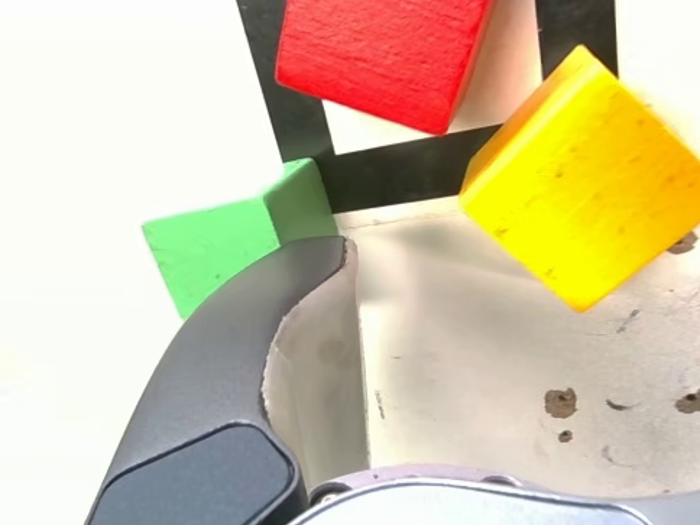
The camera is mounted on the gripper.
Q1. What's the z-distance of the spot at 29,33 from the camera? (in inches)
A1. 7.4in

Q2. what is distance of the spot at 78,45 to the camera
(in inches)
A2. 7.2in

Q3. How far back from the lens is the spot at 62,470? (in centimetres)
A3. 28.5cm

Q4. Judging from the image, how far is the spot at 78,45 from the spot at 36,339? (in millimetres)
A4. 132mm

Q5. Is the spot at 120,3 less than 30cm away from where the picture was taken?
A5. Yes

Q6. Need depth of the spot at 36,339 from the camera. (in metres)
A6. 0.248m

